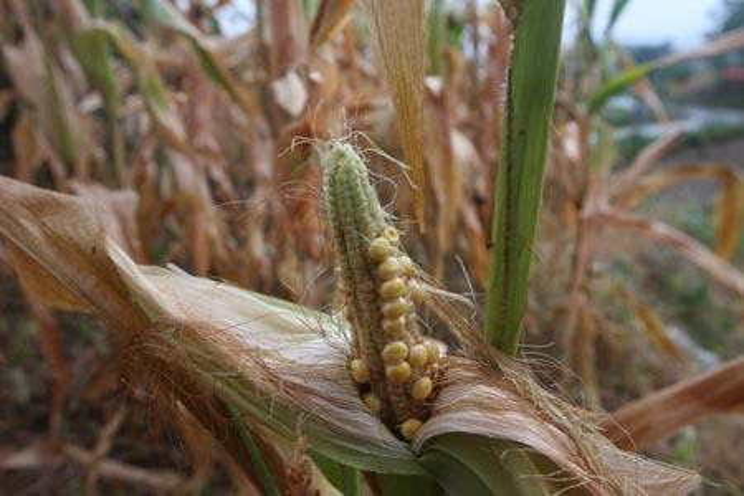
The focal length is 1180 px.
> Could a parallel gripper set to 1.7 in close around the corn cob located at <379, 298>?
Yes.
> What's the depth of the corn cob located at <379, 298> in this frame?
48.6 cm.
